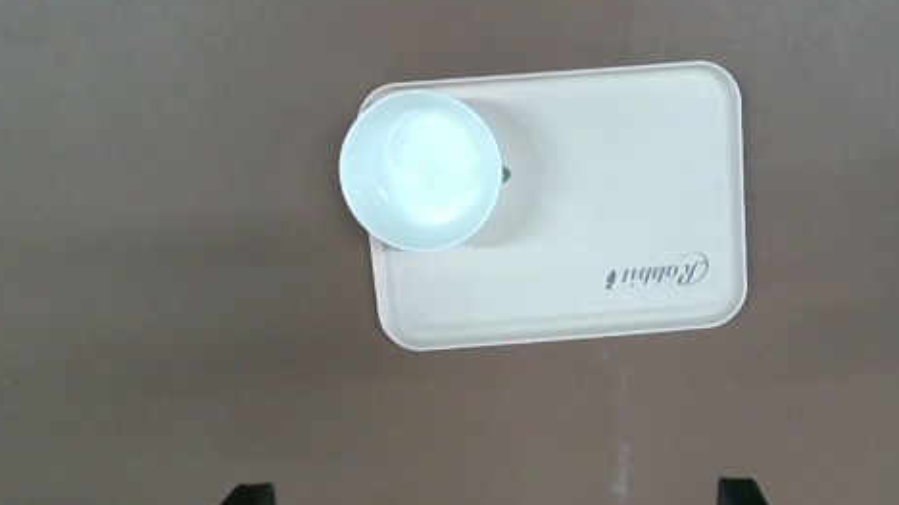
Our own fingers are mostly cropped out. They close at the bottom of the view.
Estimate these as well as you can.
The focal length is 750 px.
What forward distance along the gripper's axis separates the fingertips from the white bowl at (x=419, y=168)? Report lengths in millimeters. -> 427
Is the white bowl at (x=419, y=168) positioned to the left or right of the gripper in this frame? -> left
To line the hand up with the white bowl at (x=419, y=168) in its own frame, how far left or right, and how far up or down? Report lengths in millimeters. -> left by 91, up by 61
